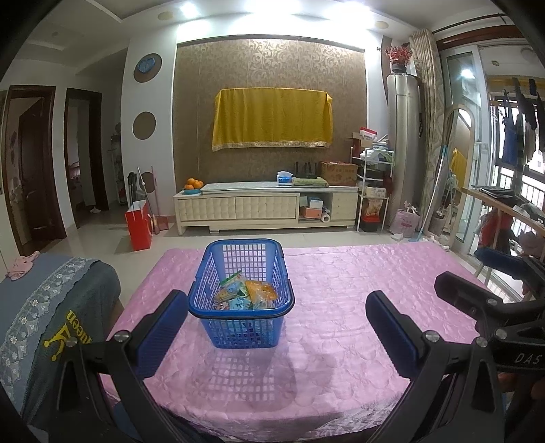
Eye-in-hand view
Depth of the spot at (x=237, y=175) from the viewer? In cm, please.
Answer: around 208.1 cm
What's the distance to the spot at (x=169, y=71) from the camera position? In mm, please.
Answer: around 1578 mm
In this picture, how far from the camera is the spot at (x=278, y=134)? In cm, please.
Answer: around 188.7 cm
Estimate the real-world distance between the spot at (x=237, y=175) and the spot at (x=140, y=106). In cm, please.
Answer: around 138.3 cm
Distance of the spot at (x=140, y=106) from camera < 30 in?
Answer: no
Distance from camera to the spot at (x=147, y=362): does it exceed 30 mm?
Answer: yes
